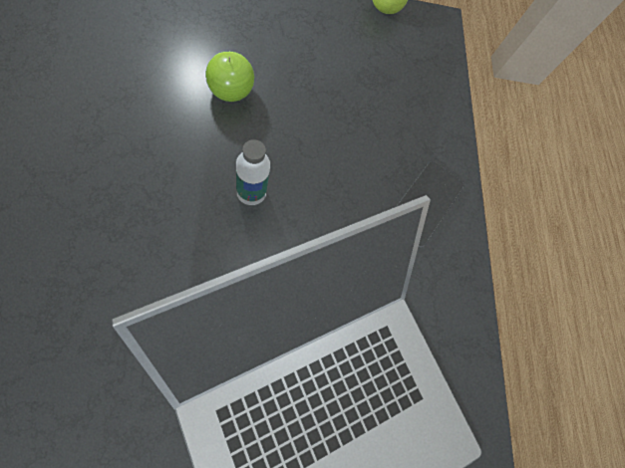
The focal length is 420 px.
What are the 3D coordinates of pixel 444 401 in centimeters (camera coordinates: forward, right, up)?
(60.9, 18.8, -23.8)

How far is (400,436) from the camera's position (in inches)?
23.02

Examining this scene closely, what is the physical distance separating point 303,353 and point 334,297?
112mm

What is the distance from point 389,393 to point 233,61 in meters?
0.559

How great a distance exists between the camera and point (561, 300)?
1634 millimetres

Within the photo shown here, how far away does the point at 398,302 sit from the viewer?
646mm

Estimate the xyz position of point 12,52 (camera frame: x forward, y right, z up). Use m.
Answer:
(0.692, -0.496, 0.302)

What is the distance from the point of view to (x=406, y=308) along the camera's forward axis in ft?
2.114

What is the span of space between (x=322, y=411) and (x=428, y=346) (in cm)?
18.2

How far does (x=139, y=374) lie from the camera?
1.871 ft

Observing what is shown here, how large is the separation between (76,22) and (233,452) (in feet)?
2.441

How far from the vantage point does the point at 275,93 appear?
0.749 m

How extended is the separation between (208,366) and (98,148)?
0.389 metres

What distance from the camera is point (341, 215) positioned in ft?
2.266

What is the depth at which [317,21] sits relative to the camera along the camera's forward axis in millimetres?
821

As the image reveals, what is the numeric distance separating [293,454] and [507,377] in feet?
3.956

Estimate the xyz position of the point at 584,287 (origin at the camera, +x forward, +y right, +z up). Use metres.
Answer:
(1.669, 1.093, -0.213)

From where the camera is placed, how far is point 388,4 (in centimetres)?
81.4
